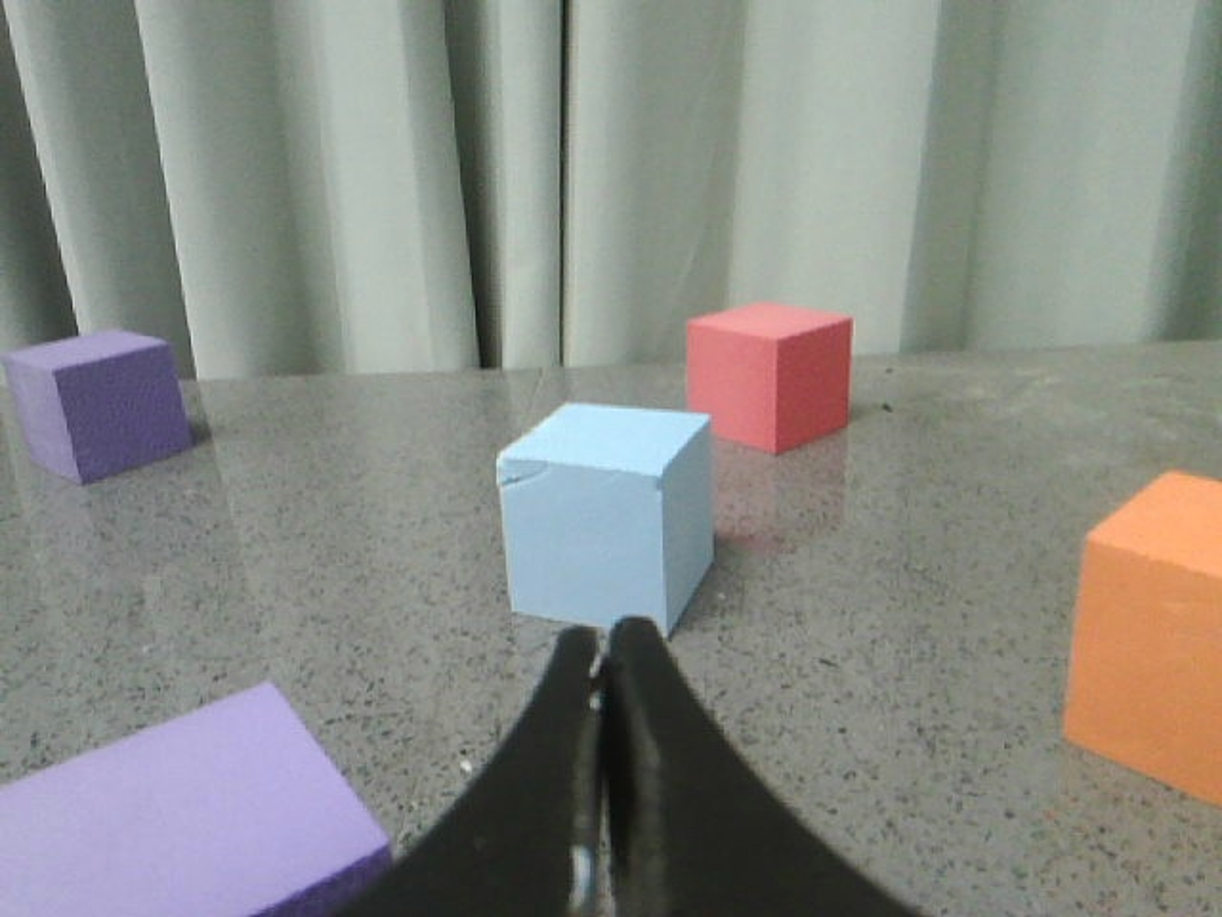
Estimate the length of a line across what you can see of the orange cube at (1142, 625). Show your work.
Real span ≈ 7.4 cm
Endpoints: (1142, 491), (1142, 772)
Span in the image = 772 - 491 = 281 px
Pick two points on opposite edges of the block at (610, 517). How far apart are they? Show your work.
Real span ≈ 8.0 cm
Endpoints: (503, 517), (711, 517)
Span in the image = 711 - 503 = 208 px
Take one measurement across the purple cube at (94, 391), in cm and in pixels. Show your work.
Real span ≈ 7.7 cm
Endpoints: (81, 336), (115, 473)
Span in the image = √((115 - 81)² + (473 - 336)²) = 141 px
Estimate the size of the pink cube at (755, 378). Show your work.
Real span ≈ 8.4 cm
Endpoints: (688, 378), (848, 378)
Span in the image = 848 - 688 = 160 px
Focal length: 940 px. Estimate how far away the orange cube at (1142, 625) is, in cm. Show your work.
Depth = focal length · real span / span in the image = 940 · 7.4 / 281 = 24.8 cm
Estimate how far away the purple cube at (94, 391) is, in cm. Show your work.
Depth = focal length · real span / span in the image = 940 · 7.7 / 141 = 51.3 cm
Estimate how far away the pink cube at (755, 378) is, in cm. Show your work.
Depth = focal length · real span / span in the image = 940 · 8.4 / 160 = 49.4 cm
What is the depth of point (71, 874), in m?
0.153
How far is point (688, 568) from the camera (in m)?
0.339
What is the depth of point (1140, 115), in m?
0.591
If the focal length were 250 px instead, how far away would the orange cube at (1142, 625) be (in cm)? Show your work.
Depth = focal length · real span / span in the image = 250 · 7.4 / 281 = 6.6 cm
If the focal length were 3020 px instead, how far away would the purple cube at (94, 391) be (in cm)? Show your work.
Depth = focal length · real span / span in the image = 3020 · 7.7 / 141 = 164.9 cm
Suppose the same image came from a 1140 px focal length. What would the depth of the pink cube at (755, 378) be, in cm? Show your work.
Depth = focal length · real span / span in the image = 1140 · 8.4 / 160 = 59.9 cm
